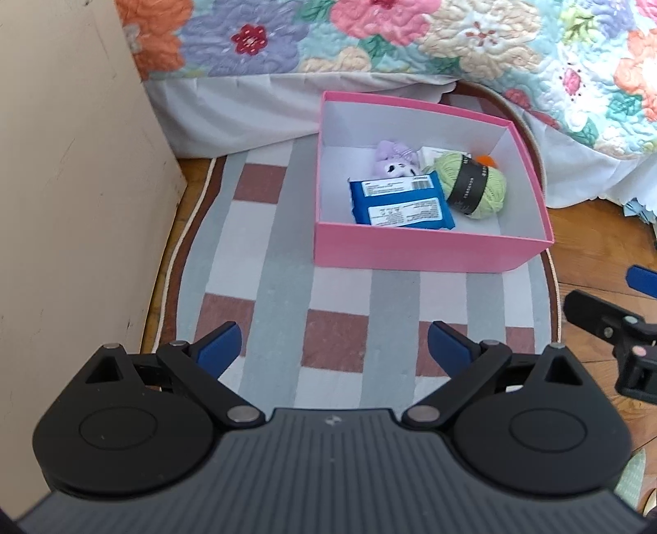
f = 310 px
1. how far the surface at <195, 240> from the surface at <160, 460>
Give it in cm. Answer in JSON.
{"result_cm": 37.8}
2. how far the surface at <110, 307> from the surface at <181, 296>
Give it in cm. Answer in JSON.
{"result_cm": 10.4}
3. how far the surface at <533, 54> from the surface at <262, 64>
Give it in cm. Answer in JSON.
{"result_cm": 35.5}
4. Which one's further back, the surface at <110, 307> or the surface at <160, 460>? Answer in JSON.
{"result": "surface at <110, 307>"}
5. Need depth of the surface at <262, 64> from the camera. Give it in cm. Answer in JSON.
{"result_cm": 34.6}
6. From the viewpoint of this shot, is the surface at <195, 240> under 69 cm away? Answer in JSON.
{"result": true}
